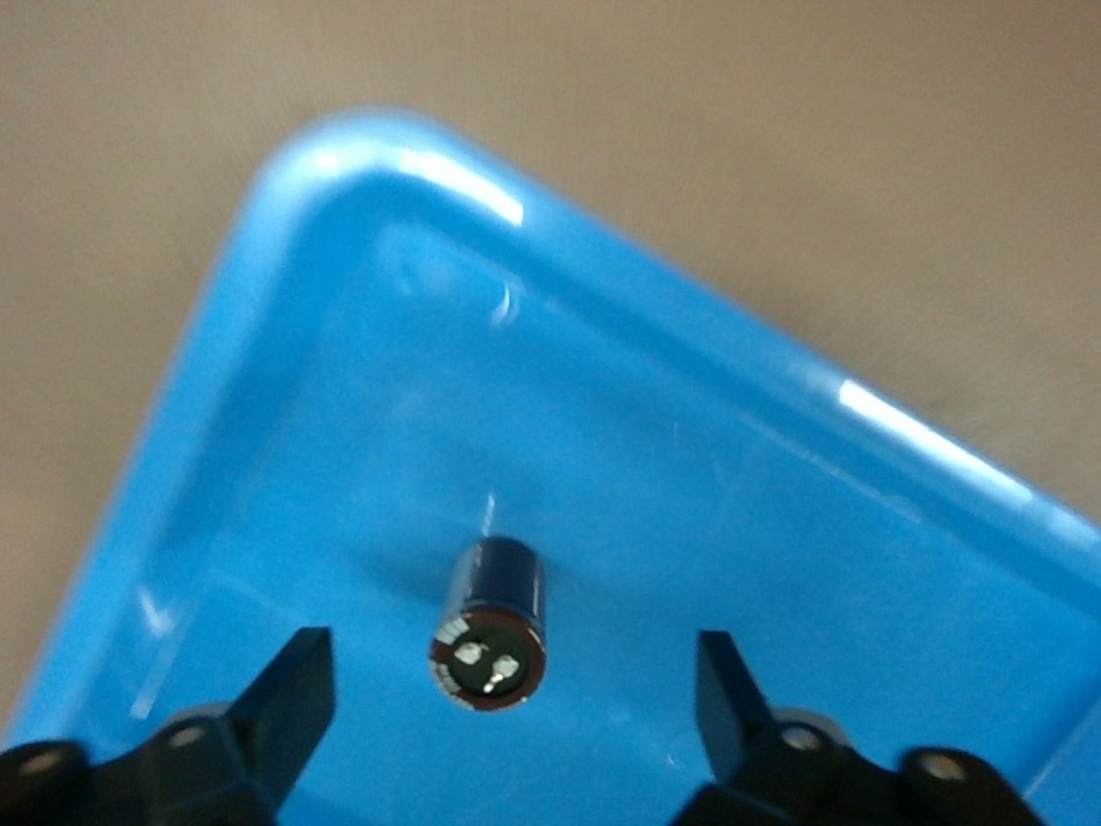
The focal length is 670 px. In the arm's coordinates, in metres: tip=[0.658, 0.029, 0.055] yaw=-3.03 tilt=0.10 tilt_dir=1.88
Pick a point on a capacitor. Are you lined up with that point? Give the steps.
Capacitor: at (487, 658)
Spot straight below the gripper: (515, 659)
Gap right in the image ~ -0.007 m
Gap up in the image ~ 0.000 m
Image right, in the arm's axes = (cos(yaw), sin(yaw)) = (cos(-3.03), sin(-3.03)) = (-0.994, -0.111)
Image up, in the arm's axes = (-sin(yaw), cos(yaw)) = (0.111, -0.994)
Move = gap right * image right + gap up * image up = -0.007 * (-0.994, -0.111) + 0.000 * (0.111, -0.994) = (0.007, 0.001) m
New position = tip + move = (0.658, 0.029) + (0.007, 0.001) = (0.665, 0.030) m
Length of the move = sqrt(0.007**2 + 0.001**2) = 0.007 m
Lined up (within 0.02 m)? 0.007 < 0.02, so yes
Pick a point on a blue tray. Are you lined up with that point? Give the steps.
Blue tray: at (430, 362)
Spot straight below the gripper: (515, 659)
Gap right in the image ~ -0.025 m
Gap up in the image ~ 0.072 m
Image right, in the arm's axes = (cos(yaw), sin(yaw)) = (cos(-3.03), sin(-3.03)) = (-0.994, -0.111)
Image up, in the arm's axes = (-sin(yaw), cos(yaw)) = (0.111, -0.994)
Move = gap right * image right + gap up * image up = -0.025 * (-0.994, -0.111) + 0.072 * (0.111, -0.994) = (0.033, -0.069) m
New position = tip + move = (0.658, 0.029) + (0.033, -0.069) = (0.691, -0.040) m
Length of the move = sqrt(0.033**2 + (-0.069)**2) = 0.076 m
Lined up (within 0.02 m)? 0.076 >= 0.02, so no
